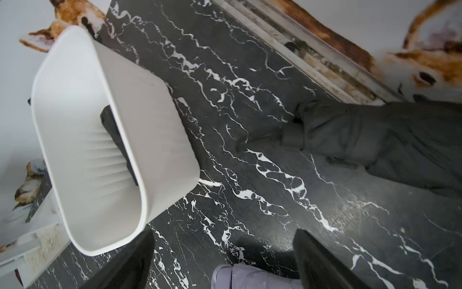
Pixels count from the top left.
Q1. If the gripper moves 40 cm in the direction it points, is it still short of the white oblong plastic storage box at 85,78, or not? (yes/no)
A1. No.

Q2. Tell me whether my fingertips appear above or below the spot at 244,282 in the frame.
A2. Above.

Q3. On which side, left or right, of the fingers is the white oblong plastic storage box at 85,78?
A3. left

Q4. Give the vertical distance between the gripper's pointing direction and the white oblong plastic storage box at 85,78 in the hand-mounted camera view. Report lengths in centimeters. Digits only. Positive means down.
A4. -6.3

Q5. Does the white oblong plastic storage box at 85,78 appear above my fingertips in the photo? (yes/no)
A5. Yes.

